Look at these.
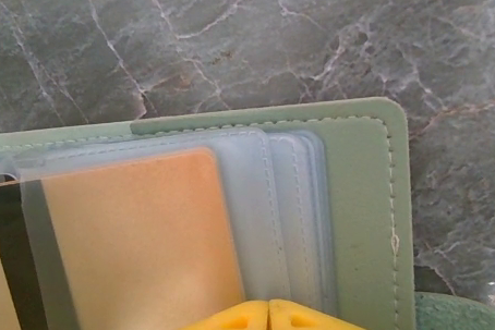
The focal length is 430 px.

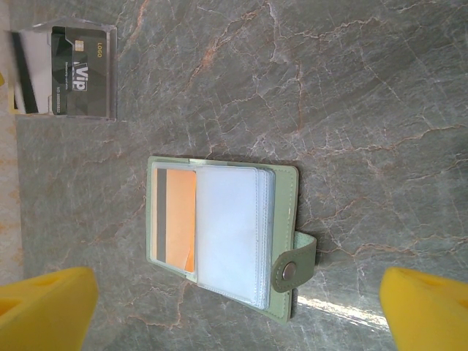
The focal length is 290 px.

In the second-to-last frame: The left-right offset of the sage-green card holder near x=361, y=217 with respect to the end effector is 1.8 centimeters to the right.
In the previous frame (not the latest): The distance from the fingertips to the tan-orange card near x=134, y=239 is 3.4 centimeters.
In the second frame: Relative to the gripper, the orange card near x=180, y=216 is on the left.
